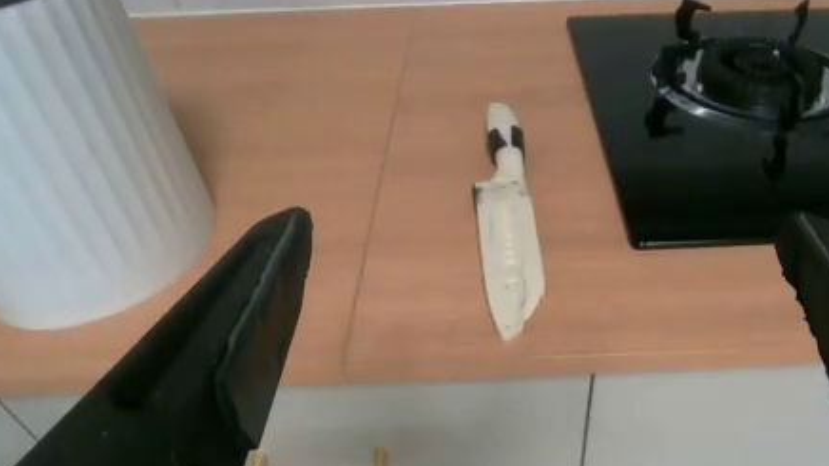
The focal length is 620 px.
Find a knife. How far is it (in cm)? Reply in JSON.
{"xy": [506, 242], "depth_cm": 43.6}
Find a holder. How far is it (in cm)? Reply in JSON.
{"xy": [38, 126], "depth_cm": 33.2}
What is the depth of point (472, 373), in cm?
38.2
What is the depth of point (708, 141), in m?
0.530
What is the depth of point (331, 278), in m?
0.431
